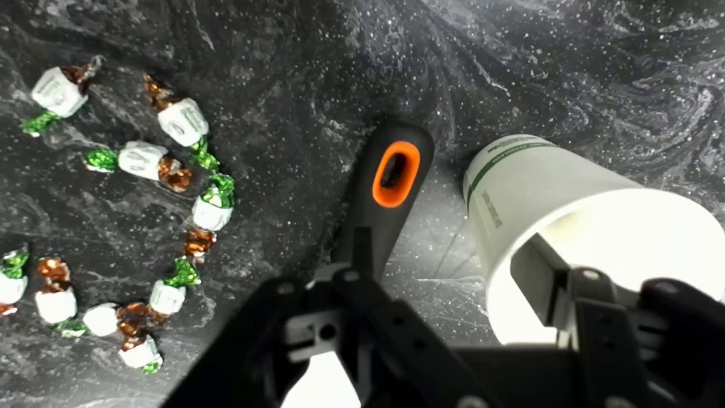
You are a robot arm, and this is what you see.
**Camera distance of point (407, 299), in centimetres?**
It's 29.1 centimetres away.

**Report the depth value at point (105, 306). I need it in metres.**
Estimated at 0.280 metres.

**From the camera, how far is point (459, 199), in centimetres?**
Close to 25.7 centimetres.

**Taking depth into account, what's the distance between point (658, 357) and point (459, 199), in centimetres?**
It comes to 15.0 centimetres.

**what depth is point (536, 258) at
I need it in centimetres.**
It's 14.2 centimetres away.

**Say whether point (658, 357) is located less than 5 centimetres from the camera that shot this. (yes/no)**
no

